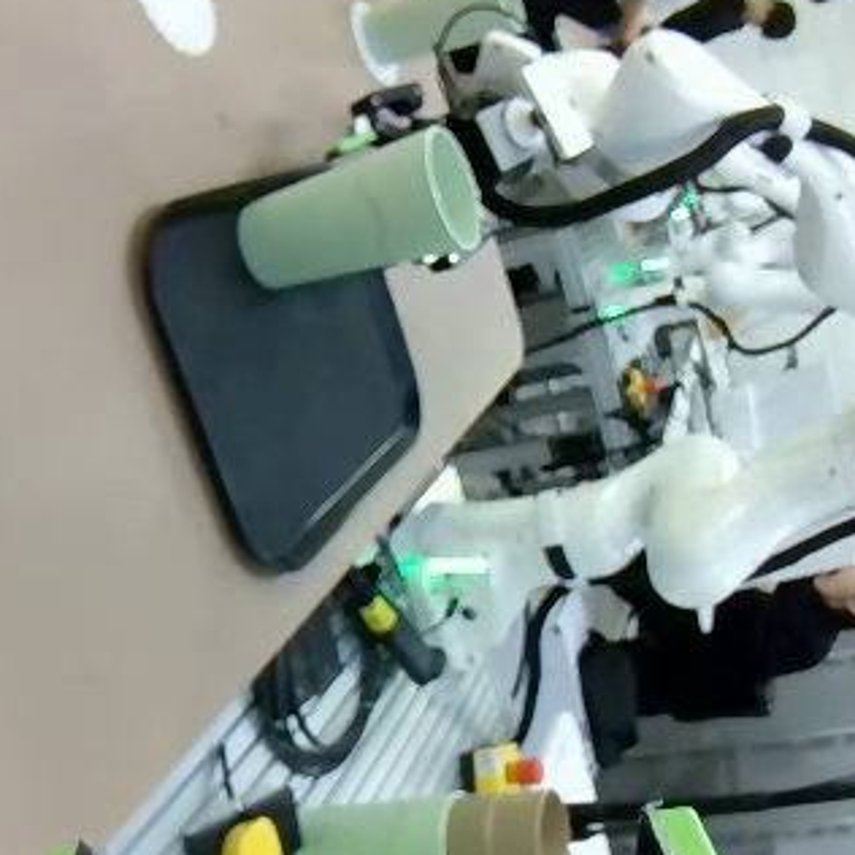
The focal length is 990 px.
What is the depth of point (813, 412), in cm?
258.6
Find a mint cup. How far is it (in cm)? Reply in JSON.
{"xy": [390, 206], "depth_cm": 62.8}
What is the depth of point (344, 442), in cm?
79.0
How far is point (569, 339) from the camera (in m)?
2.530
